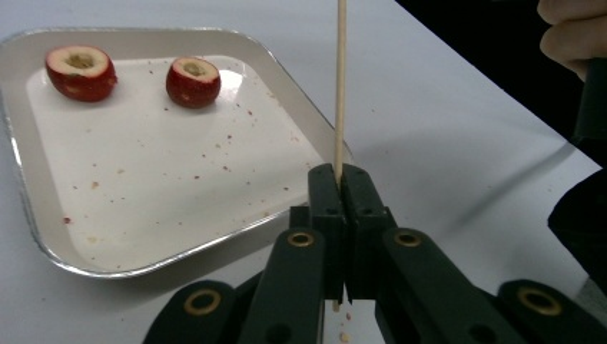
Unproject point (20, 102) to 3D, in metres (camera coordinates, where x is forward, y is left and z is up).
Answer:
(0.147, 0.134, 0.033)

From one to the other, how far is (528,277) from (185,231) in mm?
212

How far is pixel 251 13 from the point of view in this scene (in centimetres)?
29.5

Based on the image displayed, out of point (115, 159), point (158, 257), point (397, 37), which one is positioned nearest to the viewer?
point (158, 257)

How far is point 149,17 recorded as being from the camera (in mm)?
234

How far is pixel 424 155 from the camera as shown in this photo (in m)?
0.24

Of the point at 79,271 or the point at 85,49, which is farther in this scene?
the point at 85,49

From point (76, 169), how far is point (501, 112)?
0.40 metres

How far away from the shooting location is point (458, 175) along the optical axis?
9.62 inches

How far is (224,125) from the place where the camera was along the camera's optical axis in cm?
18.6

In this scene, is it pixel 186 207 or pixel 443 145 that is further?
pixel 443 145

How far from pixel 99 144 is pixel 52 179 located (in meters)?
0.03

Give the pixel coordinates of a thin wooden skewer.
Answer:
[341, 86]

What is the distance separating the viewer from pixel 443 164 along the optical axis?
24.7cm

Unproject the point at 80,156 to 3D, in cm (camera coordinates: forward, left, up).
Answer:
(14.3, 10.3, 0.7)

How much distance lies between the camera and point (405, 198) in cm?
20.6

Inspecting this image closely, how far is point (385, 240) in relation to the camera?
0.07 meters

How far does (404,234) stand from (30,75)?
0.653 feet
